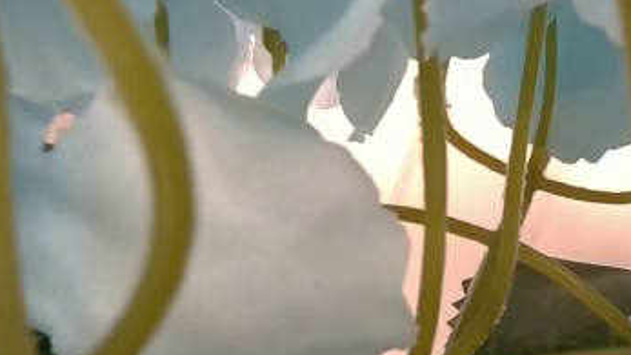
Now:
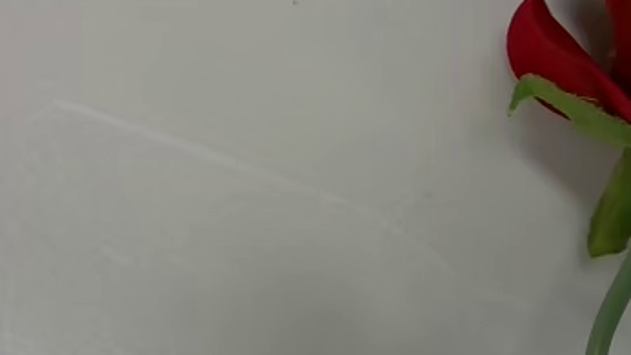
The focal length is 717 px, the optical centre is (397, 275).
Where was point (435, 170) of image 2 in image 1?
out of view
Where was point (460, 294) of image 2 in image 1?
out of view
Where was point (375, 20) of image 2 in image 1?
out of view
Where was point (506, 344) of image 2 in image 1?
out of view
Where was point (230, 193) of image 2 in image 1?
out of view
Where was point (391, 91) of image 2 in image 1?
out of view
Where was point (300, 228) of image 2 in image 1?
out of view
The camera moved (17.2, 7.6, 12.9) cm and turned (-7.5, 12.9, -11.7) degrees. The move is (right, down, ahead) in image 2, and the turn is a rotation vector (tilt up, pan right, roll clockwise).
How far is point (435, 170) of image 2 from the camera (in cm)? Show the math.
Same point in image 1: out of view, so can't triangulate
Depth ≈ 17.4 cm
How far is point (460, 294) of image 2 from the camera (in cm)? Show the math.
Same point in image 1: out of view, so can't triangulate
Depth ≈ 18.3 cm
